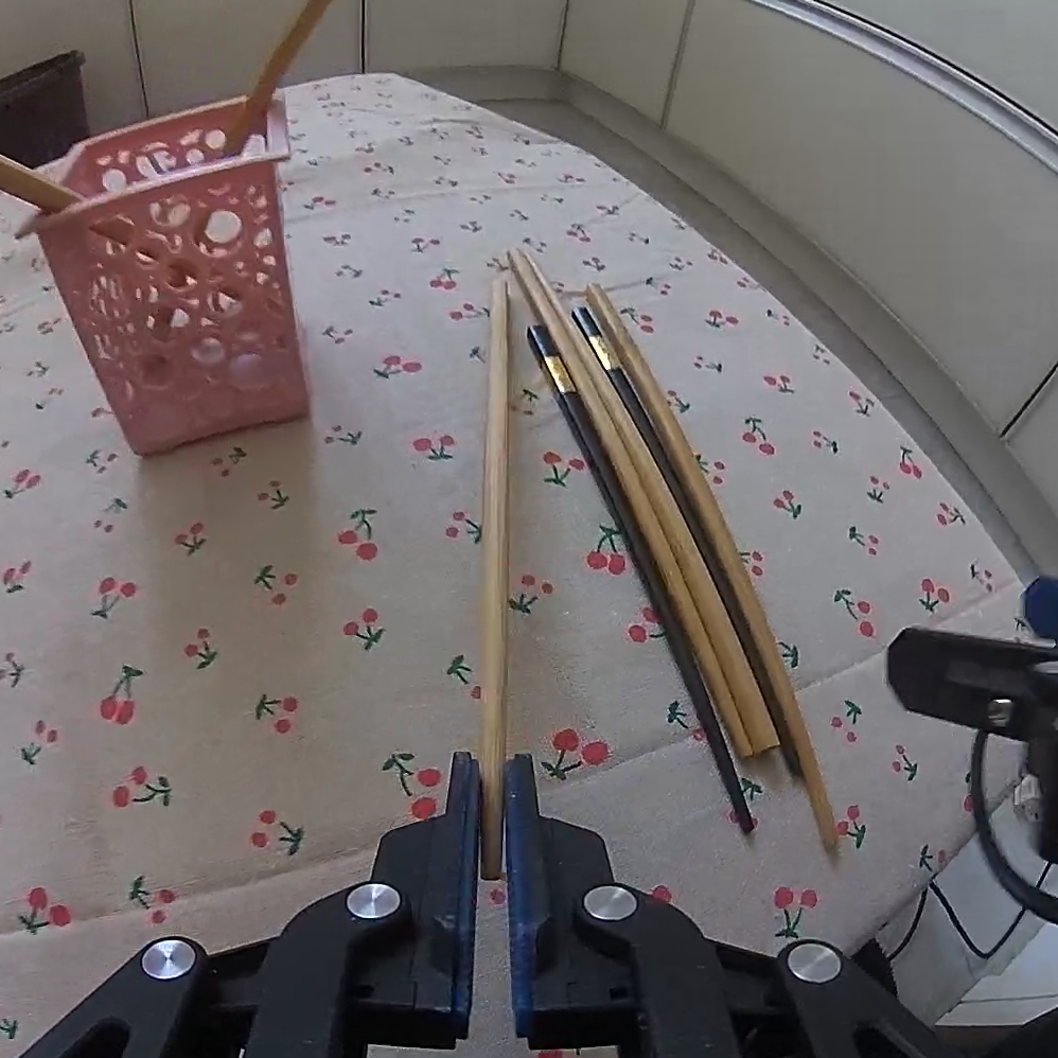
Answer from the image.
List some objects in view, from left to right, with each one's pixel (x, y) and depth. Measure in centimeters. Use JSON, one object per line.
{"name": "pink plastic basket", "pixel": [170, 272], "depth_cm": 15.1}
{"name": "black chopstick", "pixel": [541, 341], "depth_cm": 24.4}

